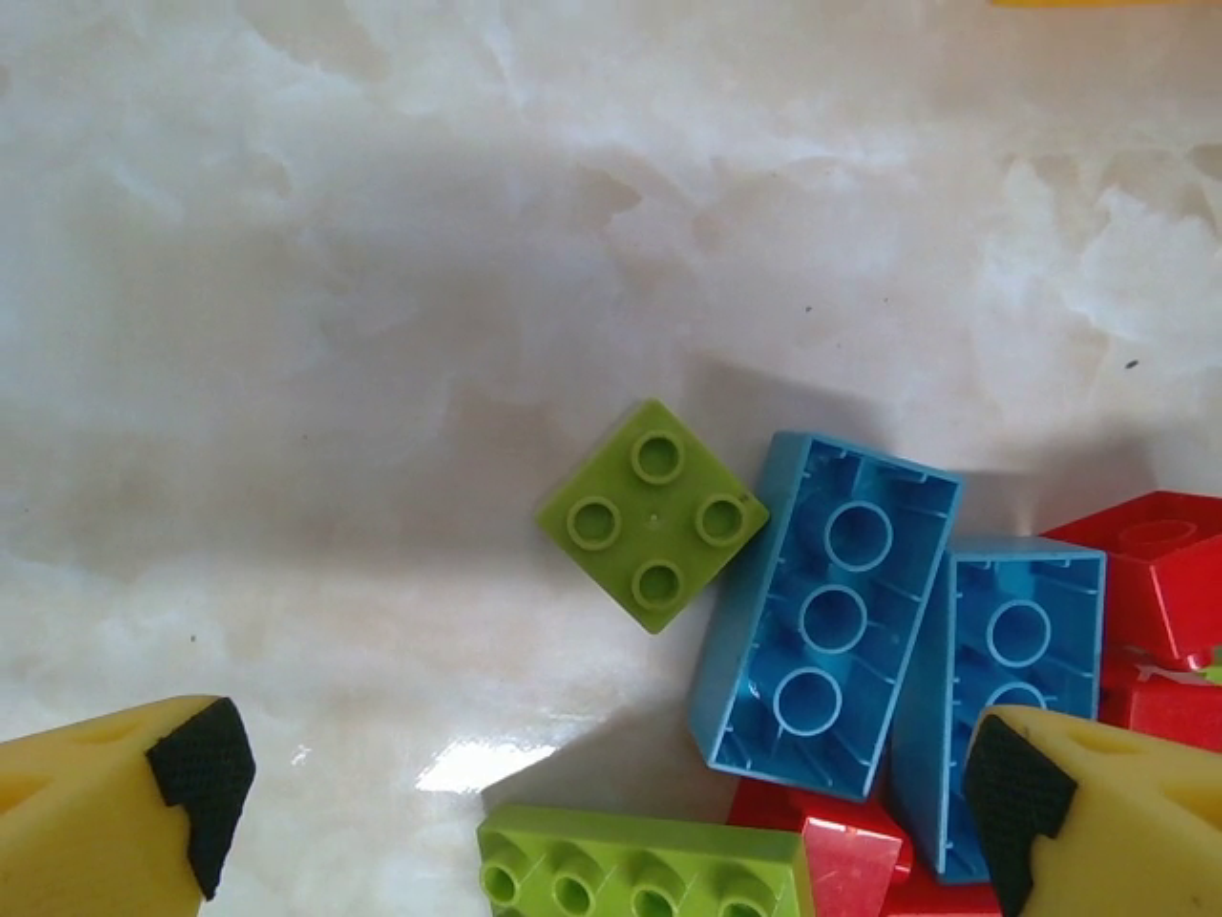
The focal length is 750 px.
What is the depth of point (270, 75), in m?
0.14
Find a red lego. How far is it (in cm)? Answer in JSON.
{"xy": [1159, 539], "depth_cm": 14.6}
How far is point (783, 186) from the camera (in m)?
0.15
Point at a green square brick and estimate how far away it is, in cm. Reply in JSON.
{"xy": [652, 516], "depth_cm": 13.5}
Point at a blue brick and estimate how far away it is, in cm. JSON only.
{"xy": [812, 631], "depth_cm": 14.0}
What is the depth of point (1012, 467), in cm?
16.2
